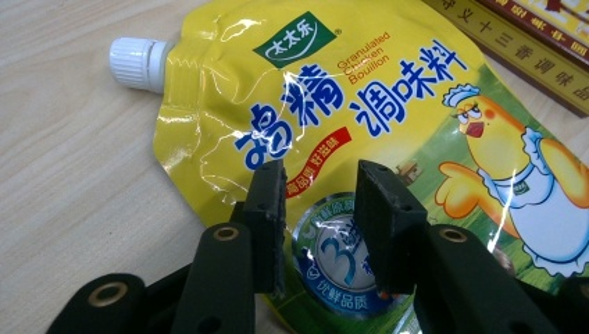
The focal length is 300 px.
Before I do anything, I need to know how wide the white screw cap is. Tell me briefly. About 2.2 centimetres.
The white screw cap is how far from the camera? Tell me briefly. Close to 12.3 centimetres.
